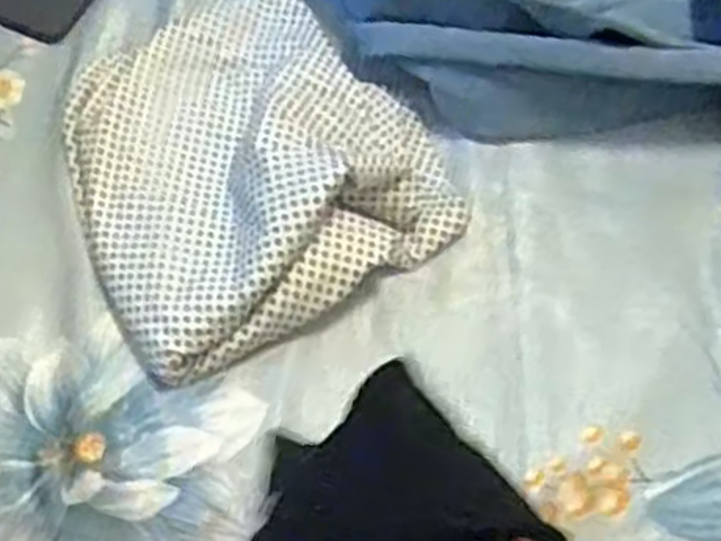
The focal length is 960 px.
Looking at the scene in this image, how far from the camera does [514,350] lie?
582mm

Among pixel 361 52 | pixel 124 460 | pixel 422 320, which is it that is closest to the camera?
pixel 124 460

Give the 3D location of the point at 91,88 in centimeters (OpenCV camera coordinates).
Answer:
(-18.0, -12.0, 62.2)

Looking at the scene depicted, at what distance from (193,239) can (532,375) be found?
8.44 inches

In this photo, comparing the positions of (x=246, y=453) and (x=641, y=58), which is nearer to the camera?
(x=246, y=453)

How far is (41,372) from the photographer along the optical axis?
544 millimetres

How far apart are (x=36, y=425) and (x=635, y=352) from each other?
352 millimetres

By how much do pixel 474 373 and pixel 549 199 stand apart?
0.142m

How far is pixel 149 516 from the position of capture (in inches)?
20.31

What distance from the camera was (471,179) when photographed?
25.46 inches

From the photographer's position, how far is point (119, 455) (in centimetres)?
52.1

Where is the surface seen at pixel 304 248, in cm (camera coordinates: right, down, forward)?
(-3.5, -1.2, 55.2)

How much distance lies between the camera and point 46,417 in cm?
52.6

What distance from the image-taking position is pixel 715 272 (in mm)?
619

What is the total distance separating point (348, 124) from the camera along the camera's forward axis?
0.623m

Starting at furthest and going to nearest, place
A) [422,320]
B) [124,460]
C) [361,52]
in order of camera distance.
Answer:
[361,52]
[422,320]
[124,460]

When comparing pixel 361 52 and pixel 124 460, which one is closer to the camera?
pixel 124 460

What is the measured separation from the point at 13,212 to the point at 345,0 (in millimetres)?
268

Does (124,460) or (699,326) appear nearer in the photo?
(124,460)

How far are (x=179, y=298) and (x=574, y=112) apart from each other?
28.6cm

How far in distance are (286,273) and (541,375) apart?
16.1 centimetres

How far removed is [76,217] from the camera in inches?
23.33

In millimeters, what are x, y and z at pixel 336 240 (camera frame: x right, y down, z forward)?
(-17, -17, 559)
